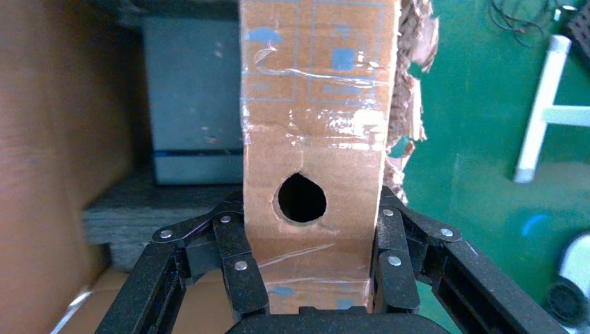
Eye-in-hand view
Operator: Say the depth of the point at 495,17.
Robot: Close to 31.6 cm.
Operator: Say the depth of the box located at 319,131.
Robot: Close to 10.0 cm.
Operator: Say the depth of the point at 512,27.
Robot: Close to 32.1 cm.
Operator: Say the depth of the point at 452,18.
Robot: Close to 31.1 cm.
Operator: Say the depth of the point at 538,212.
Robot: Close to 40.3 cm.
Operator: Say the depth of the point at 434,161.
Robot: Close to 36.0 cm.
